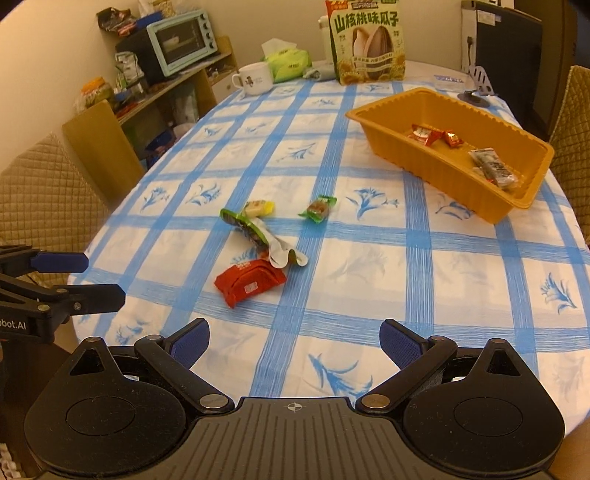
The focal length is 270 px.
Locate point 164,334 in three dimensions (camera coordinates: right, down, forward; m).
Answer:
(-0.137, 0.083, 0.263)

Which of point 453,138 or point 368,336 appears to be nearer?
point 368,336

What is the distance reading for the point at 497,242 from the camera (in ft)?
0.84

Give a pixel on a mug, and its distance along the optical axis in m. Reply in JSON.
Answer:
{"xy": [256, 78], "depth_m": 0.623}

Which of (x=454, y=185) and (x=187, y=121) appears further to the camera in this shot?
(x=187, y=121)

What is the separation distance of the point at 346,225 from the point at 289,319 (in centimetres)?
12.7

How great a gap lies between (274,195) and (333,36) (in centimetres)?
47.0

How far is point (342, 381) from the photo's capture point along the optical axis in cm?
20.8

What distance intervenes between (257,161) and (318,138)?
114mm

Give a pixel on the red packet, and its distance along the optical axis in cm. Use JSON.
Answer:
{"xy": [251, 283], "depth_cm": 26.4}

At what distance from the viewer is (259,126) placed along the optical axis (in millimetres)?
523

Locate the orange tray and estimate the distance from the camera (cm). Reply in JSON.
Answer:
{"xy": [428, 163], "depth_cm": 29.6}

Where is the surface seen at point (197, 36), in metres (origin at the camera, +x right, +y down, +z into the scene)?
(-0.509, -1.152, 1.047)

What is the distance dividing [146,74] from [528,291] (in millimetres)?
1486

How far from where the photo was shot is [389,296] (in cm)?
24.7

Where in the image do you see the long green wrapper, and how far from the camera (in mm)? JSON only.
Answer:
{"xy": [254, 233], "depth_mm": 291}

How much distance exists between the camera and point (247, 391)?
215 millimetres

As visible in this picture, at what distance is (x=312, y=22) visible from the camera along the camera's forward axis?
1.00 m

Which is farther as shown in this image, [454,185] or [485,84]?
[485,84]

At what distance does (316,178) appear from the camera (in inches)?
14.63

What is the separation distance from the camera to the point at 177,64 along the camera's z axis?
992mm

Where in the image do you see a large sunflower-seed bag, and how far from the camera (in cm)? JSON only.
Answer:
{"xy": [367, 41], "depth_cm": 51.0}
